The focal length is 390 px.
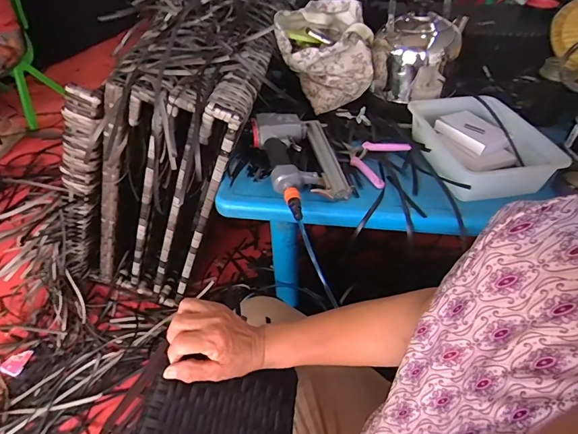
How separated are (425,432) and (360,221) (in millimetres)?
446

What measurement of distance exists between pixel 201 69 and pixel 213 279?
0.701 meters

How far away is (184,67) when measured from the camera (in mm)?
708

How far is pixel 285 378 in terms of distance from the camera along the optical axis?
1.766 ft

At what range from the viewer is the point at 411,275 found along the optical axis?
129.9 centimetres

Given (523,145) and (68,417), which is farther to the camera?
(68,417)

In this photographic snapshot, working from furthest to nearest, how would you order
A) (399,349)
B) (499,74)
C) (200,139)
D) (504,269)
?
(499,74)
(200,139)
(399,349)
(504,269)

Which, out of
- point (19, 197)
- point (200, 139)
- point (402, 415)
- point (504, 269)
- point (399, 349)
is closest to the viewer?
point (504, 269)

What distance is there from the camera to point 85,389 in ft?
3.123

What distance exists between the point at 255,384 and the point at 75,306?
2.575 ft

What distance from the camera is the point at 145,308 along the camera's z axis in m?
1.128

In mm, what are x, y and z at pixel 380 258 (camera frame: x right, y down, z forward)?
(300, 136, 1276)

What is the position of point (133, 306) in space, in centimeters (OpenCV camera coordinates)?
(-45.5, 26.3, 113.2)

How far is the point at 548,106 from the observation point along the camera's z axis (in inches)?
35.23

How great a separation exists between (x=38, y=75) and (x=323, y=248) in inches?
63.92

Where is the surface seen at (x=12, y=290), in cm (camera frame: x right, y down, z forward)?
(-83.0, 22.0, 116.4)

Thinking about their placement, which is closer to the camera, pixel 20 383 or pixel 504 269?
pixel 504 269

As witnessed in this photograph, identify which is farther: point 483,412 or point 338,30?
point 338,30

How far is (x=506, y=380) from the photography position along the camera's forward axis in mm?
226

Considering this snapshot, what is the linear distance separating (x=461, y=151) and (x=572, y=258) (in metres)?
0.630

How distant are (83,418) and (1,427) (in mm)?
181

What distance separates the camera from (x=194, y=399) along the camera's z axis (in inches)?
18.13

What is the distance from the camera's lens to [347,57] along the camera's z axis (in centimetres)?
86.4
